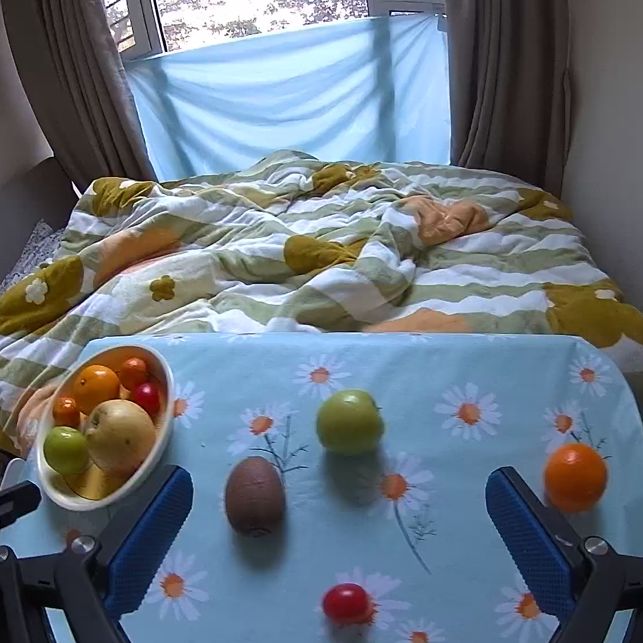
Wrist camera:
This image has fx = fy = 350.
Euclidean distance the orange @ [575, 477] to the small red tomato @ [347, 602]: 19.2 cm
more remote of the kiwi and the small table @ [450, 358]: the small table
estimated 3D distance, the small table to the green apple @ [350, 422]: 14.3 cm
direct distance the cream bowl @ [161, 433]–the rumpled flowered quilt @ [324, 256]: 53.9 cm
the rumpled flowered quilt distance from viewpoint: 71.3 cm
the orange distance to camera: 21.6 cm
